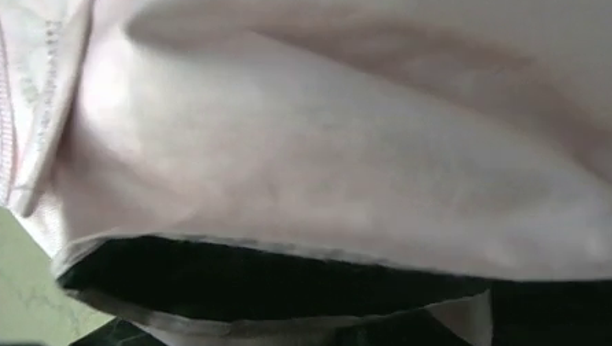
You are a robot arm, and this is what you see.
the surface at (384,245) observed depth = 77 mm.
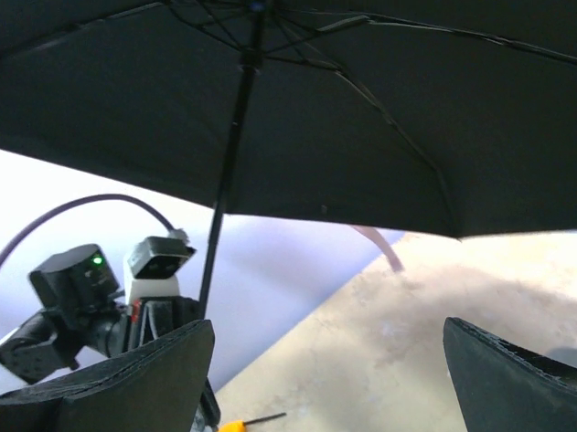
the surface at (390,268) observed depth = 890 mm.
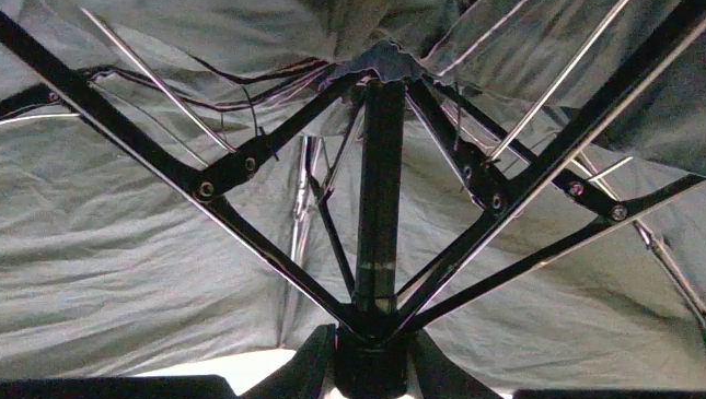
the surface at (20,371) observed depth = 434 mm.
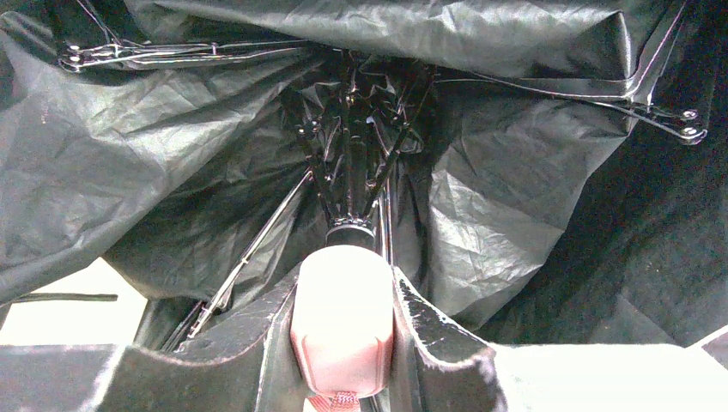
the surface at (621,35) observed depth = 145 mm.
